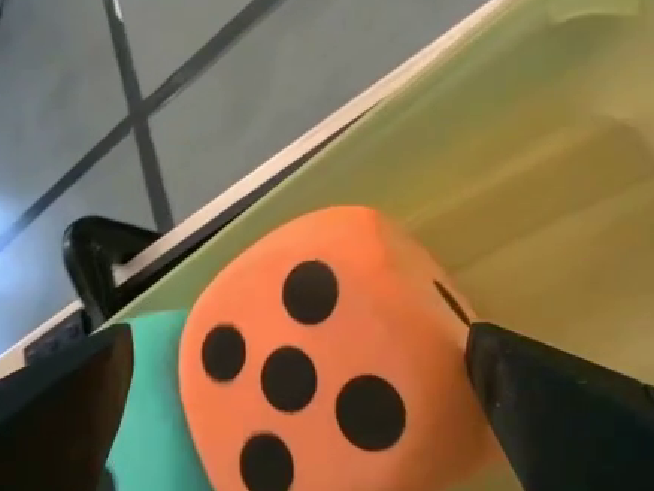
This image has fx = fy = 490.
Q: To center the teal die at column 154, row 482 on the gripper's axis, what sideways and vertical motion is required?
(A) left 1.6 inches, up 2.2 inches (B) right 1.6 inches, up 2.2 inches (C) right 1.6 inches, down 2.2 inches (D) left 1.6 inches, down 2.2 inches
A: (D)
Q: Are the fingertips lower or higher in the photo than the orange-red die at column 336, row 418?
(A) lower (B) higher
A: (B)
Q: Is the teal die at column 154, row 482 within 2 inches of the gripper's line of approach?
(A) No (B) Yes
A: (A)
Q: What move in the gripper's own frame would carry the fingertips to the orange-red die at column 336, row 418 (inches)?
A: Right 0.3 inches, down 0.8 inches, back 0.1 inches.
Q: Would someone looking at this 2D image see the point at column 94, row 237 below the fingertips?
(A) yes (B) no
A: (B)
